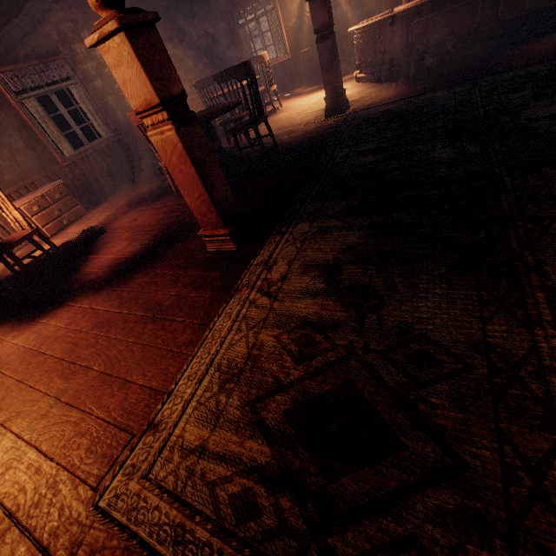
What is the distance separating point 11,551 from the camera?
3.98ft

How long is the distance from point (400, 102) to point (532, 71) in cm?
148

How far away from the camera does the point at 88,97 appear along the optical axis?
6.04 metres

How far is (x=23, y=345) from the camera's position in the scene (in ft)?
8.23

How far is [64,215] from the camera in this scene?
16.9 feet

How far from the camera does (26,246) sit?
16.8ft

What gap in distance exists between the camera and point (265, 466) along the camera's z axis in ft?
3.69

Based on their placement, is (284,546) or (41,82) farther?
(41,82)

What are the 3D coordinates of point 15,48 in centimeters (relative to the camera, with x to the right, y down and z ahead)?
(-473, -414, 500)

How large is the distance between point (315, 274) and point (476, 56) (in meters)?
5.78

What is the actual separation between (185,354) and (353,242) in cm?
137

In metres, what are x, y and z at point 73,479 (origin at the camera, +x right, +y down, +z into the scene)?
(-1.01, 1.00, 1.38)

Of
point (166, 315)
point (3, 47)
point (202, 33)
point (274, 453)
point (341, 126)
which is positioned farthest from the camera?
point (202, 33)

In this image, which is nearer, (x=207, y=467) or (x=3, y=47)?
(x=207, y=467)

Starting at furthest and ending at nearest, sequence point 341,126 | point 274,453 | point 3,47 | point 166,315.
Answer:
point 3,47
point 341,126
point 166,315
point 274,453

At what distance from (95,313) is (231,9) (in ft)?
33.1

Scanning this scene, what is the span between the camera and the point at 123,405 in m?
1.63

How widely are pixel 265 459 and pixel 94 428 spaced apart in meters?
1.08

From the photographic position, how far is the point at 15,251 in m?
5.05

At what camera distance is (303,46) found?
830 centimetres

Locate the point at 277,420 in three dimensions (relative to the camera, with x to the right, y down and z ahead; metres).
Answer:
(0.00, 0.64, 1.25)

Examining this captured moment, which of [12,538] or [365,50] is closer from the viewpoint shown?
[12,538]

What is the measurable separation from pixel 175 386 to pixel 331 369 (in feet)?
2.95
